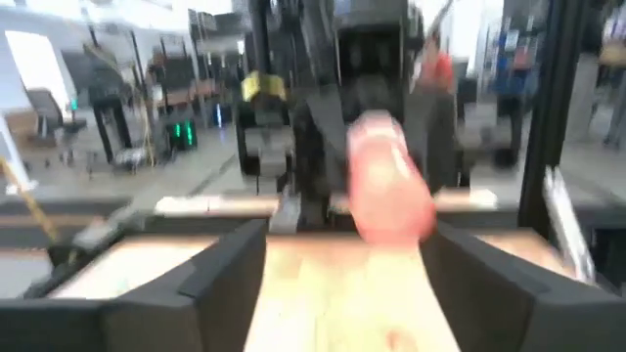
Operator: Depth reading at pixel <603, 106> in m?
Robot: 3.84 meters
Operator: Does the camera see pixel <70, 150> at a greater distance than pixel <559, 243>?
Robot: yes
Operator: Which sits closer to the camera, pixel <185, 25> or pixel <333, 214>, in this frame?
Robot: pixel <333, 214>
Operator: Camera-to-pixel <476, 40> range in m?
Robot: 4.16 meters
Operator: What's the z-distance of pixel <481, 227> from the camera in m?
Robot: 0.53 meters
